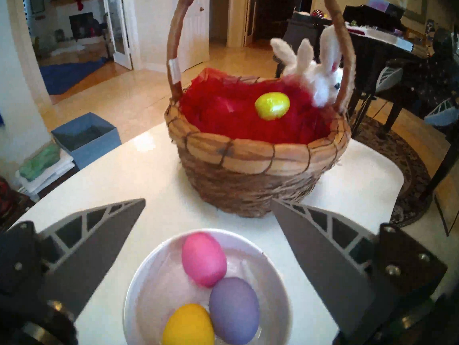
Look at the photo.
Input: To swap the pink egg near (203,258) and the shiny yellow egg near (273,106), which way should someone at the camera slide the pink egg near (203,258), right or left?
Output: right
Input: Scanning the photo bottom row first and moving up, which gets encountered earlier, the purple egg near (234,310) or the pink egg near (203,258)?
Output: the purple egg
